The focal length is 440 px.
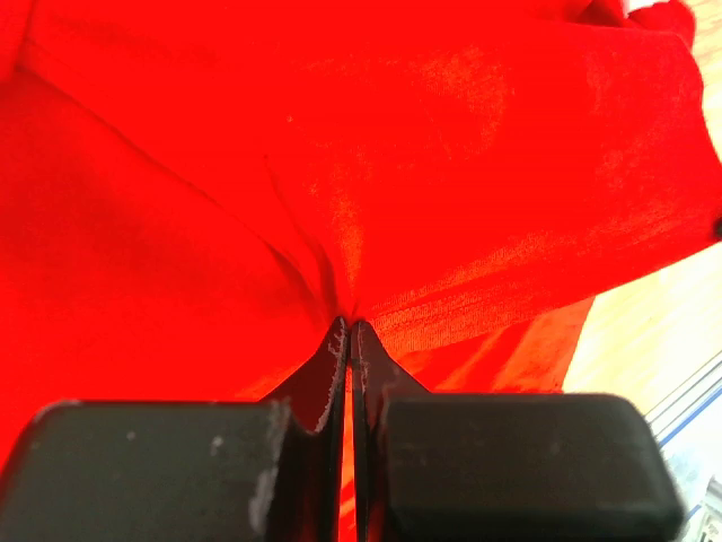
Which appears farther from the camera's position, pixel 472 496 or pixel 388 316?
pixel 388 316

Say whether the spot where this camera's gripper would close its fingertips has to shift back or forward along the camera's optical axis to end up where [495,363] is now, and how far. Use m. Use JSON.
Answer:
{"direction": "forward", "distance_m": 0.083}

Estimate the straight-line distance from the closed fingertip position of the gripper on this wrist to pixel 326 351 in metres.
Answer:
0.04

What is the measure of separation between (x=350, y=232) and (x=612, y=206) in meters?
0.10

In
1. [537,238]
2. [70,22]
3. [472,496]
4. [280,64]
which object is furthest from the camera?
[537,238]

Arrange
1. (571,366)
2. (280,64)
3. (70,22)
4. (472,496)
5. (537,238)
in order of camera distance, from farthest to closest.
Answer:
(571,366) → (537,238) → (280,64) → (70,22) → (472,496)

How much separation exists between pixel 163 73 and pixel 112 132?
0.81 inches

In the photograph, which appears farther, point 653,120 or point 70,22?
point 653,120

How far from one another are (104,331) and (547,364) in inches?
8.74

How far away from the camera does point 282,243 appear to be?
147 mm

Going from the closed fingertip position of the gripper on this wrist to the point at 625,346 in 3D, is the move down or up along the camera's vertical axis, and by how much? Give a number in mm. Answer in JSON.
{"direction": "down", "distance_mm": 33}

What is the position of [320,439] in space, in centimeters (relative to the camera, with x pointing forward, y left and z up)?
(4.5, 0.4, -1.7)

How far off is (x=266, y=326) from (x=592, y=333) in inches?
8.63

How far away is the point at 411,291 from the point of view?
0.15m

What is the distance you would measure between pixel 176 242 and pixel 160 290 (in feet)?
0.05

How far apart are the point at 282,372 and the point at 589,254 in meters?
0.12

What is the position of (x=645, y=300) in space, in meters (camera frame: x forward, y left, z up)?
(0.302, -0.195, -0.019)

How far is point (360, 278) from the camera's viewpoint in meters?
0.15

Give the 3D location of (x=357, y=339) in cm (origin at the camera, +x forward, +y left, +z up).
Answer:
(12.4, 0.1, -1.8)

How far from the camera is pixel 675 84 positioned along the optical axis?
0.17 m

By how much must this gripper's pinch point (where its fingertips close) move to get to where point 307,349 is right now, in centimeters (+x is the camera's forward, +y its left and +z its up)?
(1.7, 1.7, -1.0)

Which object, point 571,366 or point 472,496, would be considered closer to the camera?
point 472,496

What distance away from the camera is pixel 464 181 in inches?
6.38

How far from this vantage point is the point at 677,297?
326 millimetres

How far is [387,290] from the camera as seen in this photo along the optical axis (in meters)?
0.15

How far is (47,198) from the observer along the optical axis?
11.2 centimetres

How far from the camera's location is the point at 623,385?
333mm
